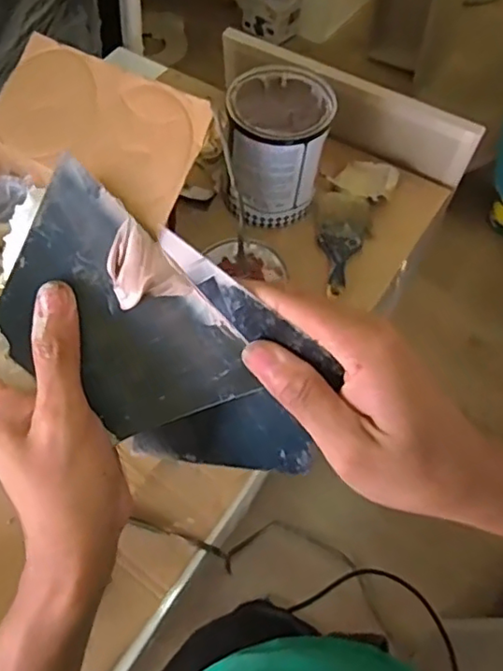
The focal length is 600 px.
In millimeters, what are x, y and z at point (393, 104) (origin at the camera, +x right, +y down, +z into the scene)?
(232, -389, 1036)

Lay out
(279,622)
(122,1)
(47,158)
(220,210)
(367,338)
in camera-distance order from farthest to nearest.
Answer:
(122,1), (220,210), (47,158), (279,622), (367,338)

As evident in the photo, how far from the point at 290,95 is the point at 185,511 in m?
0.662

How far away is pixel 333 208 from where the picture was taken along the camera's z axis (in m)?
1.061

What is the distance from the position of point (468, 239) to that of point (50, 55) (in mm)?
1513

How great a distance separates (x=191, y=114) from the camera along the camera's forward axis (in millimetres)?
753

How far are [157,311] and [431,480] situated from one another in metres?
0.144

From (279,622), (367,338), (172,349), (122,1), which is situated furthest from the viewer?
(122,1)

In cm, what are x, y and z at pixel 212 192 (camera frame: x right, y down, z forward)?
(-7.2, -25.2, 105.1)

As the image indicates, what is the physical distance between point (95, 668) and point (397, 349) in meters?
0.635

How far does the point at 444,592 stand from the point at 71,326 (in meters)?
1.345

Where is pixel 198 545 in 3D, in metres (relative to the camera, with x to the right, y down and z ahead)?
(-0.072, 0.271, 0.782)

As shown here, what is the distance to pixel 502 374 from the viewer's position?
6.271 feet

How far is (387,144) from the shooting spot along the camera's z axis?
1094 mm

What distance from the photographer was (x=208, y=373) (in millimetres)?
298

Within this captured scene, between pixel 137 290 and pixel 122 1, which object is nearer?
pixel 137 290

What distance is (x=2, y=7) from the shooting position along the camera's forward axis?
943 mm

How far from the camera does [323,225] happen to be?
103.2 centimetres

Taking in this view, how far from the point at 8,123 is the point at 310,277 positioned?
0.518 metres

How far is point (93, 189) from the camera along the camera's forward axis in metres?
0.271

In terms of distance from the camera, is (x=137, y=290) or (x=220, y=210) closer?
(x=137, y=290)

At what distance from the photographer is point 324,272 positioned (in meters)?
0.995

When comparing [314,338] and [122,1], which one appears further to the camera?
[122,1]
